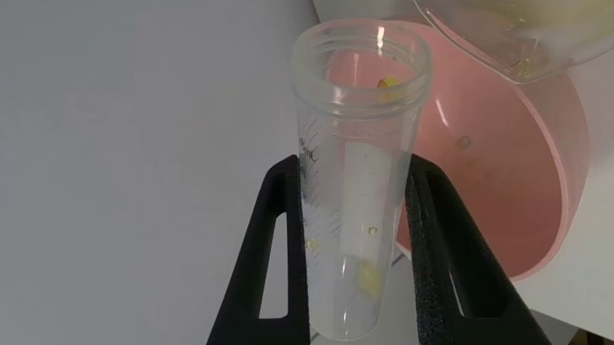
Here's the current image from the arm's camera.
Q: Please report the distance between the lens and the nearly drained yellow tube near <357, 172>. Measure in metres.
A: 0.112 m.
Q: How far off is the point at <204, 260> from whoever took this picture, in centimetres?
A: 32.6 cm.
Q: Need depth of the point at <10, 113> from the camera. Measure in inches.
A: 9.7 in.
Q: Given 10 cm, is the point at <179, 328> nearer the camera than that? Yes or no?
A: No.
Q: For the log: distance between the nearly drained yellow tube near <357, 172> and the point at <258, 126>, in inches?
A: 9.1 in.
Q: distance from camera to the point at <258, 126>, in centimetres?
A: 33.7 cm.
